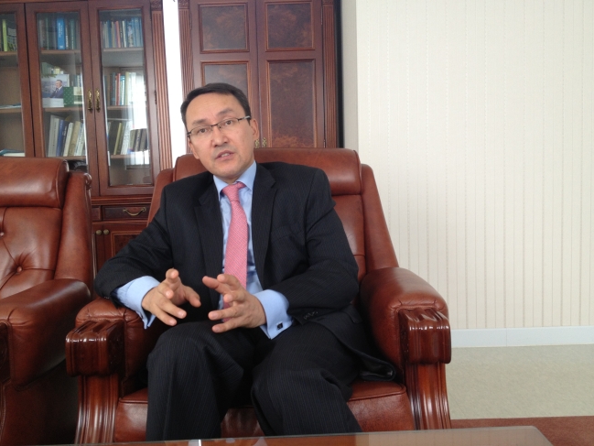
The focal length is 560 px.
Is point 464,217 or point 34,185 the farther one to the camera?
point 464,217

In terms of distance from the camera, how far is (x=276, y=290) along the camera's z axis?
135 cm

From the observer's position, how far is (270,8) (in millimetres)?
3336

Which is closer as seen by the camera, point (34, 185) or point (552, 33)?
point (34, 185)

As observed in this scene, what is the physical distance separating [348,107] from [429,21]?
67 centimetres

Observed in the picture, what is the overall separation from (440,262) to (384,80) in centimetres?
92

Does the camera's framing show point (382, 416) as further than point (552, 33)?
No

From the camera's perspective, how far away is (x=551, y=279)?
9.05 ft

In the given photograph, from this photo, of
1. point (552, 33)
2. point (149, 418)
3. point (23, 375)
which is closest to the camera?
point (149, 418)

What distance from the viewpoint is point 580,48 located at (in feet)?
8.78

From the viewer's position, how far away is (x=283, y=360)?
1.20m

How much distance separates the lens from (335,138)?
134 inches

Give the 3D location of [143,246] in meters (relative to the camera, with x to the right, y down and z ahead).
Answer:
(-0.43, 0.07, 1.57)

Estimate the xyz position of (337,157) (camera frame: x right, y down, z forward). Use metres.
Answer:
(0.13, -0.22, 1.87)

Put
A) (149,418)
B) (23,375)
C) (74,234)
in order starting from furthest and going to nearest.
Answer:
1. (74,234)
2. (23,375)
3. (149,418)

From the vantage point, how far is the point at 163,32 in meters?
3.40

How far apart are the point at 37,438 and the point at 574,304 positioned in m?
2.43

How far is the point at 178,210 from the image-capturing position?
157 cm

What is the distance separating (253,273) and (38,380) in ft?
2.08

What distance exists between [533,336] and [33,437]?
2277 mm

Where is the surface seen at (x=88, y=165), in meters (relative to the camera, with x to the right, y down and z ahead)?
(-1.30, -0.36, 3.50)

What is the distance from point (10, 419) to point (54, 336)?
220mm

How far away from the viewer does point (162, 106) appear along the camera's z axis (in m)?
3.46
